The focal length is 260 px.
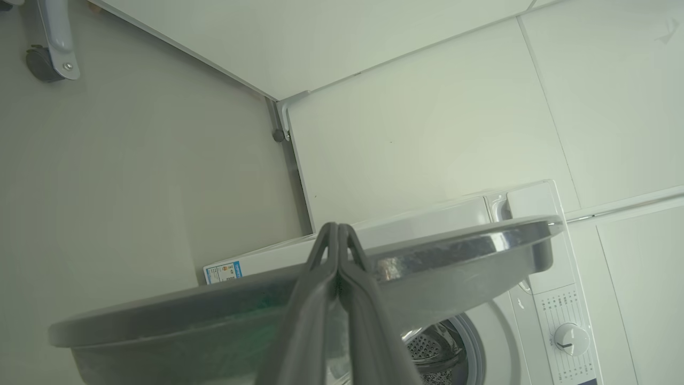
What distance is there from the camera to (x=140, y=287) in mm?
528

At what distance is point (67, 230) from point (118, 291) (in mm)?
141

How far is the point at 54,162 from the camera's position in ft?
1.48

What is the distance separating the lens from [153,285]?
55.6 cm

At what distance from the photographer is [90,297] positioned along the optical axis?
43.9 cm

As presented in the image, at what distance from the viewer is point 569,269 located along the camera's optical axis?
397 millimetres

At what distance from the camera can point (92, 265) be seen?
46.1 cm

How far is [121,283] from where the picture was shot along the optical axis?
497mm

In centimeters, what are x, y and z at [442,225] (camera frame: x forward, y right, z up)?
(47.1, 18.1, -3.5)

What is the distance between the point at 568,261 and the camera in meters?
0.40

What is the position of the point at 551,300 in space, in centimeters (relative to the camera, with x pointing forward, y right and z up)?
(39.1, 32.1, -14.4)

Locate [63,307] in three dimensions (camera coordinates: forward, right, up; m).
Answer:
(0.399, -0.450, -0.164)

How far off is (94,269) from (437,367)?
0.68 m

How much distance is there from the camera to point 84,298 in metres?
0.43
